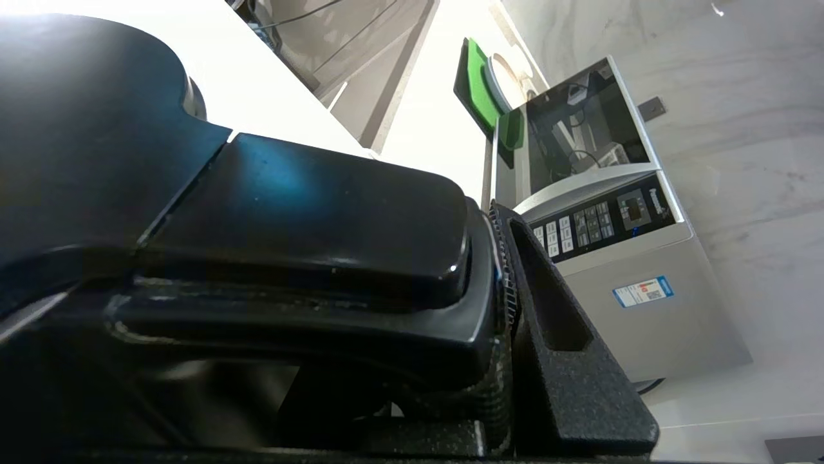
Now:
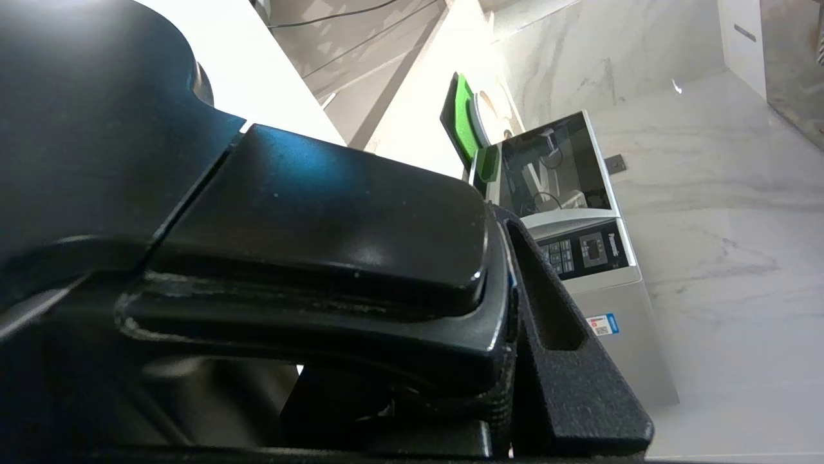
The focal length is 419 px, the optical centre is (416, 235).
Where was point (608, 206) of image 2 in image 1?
[646, 158]
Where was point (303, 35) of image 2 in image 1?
[308, 27]
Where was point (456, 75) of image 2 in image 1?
[466, 40]
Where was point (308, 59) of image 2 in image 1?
[317, 51]
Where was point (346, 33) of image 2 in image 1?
[349, 18]
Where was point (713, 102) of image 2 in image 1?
[761, 20]
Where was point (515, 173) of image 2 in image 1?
[545, 134]
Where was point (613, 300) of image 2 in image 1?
[660, 263]
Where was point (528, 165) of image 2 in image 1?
[557, 123]
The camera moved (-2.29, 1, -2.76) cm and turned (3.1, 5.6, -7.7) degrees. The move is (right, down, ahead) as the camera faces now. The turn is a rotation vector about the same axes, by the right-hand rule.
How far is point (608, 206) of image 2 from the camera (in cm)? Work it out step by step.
In image 1: (646, 158)
Lens distortion: small
With the camera's turn undone = (646, 158) rotated by (-3.1, -5.6, 7.7) degrees = (600, 211)
Shift in x = 600 − 608 = -8 px, too small to triangulate
Depth by eye ≈ 62.6 cm
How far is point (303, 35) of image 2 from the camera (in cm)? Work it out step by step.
In image 1: (308, 27)
Lens distortion: small
With the camera's turn undone = (308, 27) rotated by (-3.1, -5.6, 7.7) degrees = (294, 34)
Shift in x = 294 − 303 = -9 px, too small to triangulate
Depth by eye ≈ 150.4 cm
